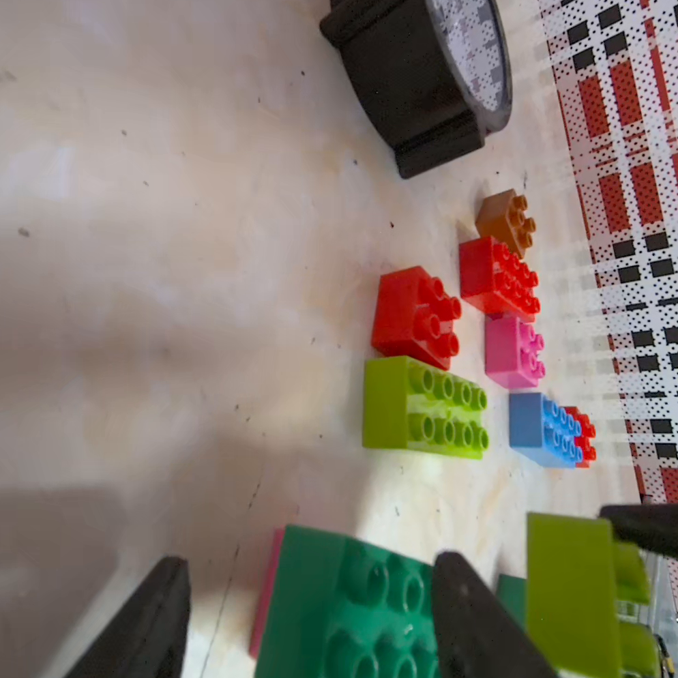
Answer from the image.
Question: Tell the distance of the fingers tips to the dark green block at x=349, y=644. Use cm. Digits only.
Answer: 1.6

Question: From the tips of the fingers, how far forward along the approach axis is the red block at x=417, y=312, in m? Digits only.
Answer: 0.101

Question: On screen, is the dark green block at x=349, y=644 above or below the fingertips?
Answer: below

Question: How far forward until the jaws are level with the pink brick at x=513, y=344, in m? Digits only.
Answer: 0.166

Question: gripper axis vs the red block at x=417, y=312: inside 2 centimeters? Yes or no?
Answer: no

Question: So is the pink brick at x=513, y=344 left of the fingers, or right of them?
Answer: right

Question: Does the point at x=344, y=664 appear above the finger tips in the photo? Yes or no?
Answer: no

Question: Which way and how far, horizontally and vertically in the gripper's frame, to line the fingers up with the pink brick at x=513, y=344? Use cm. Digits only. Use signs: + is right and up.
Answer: 11.7, -4.3

